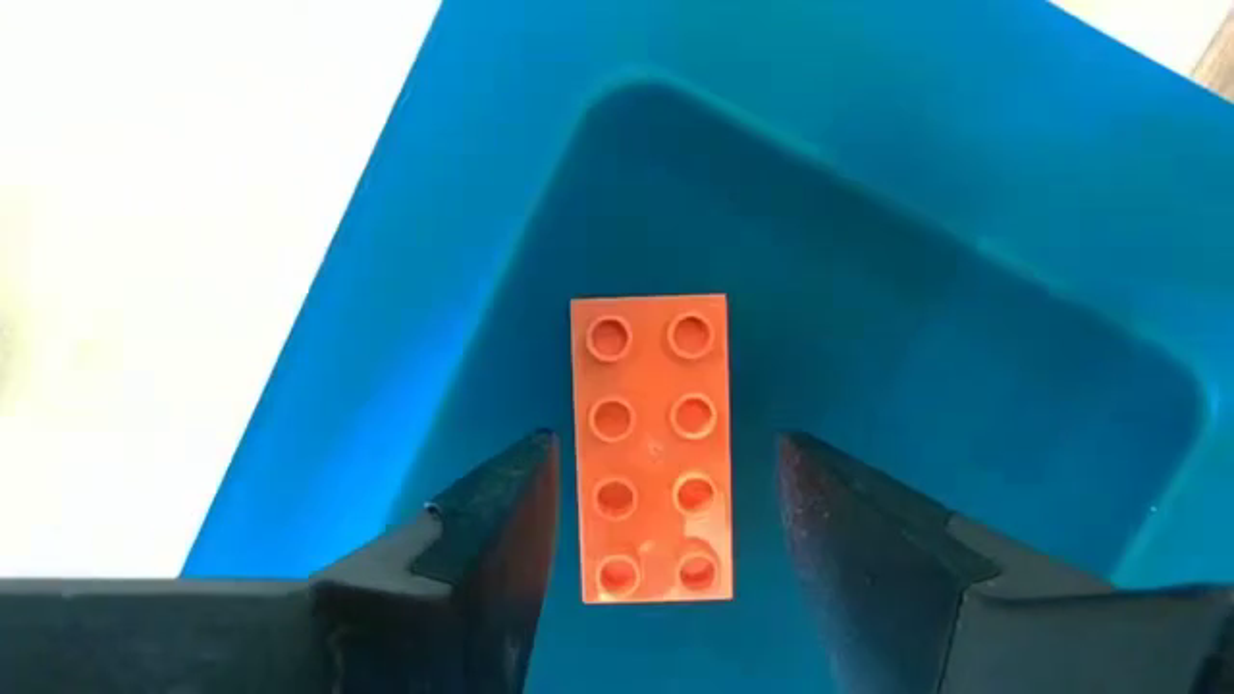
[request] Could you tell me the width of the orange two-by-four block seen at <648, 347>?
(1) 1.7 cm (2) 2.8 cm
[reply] (2)
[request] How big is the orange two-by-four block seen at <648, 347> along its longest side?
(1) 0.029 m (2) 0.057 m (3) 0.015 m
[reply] (2)
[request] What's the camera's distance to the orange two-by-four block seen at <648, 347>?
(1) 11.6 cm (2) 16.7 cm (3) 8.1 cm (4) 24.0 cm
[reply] (1)
